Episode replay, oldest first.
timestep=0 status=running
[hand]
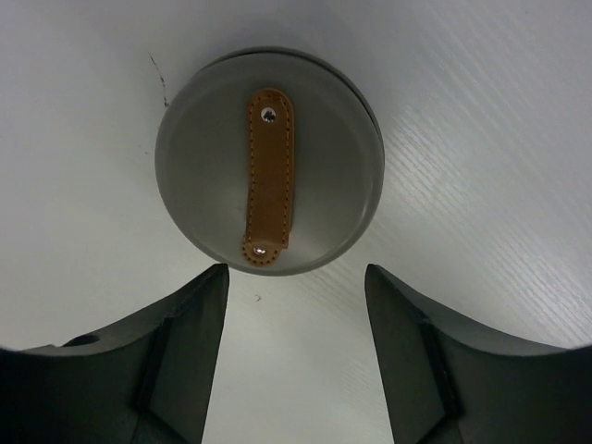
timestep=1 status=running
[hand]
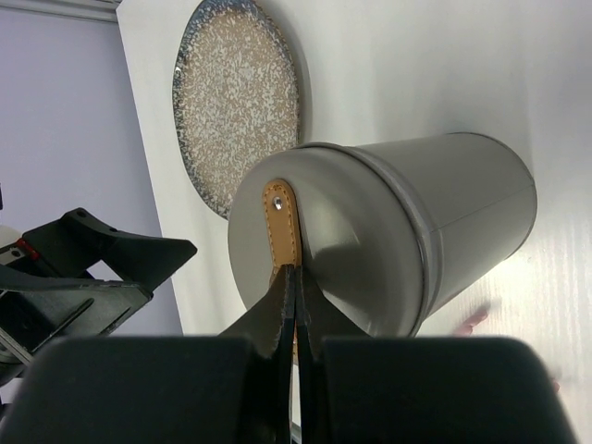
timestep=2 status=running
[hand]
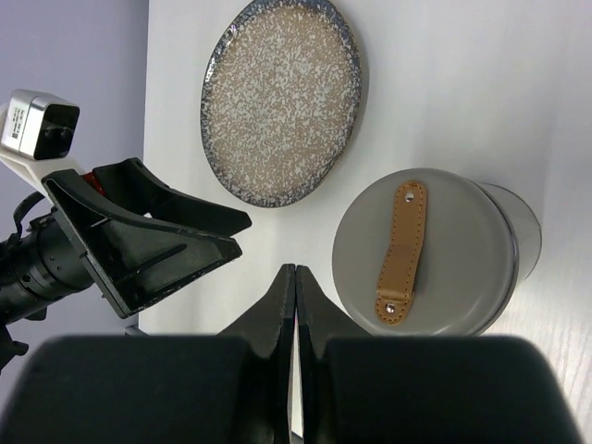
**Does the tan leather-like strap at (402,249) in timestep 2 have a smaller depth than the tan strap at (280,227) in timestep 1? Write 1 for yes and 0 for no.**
0

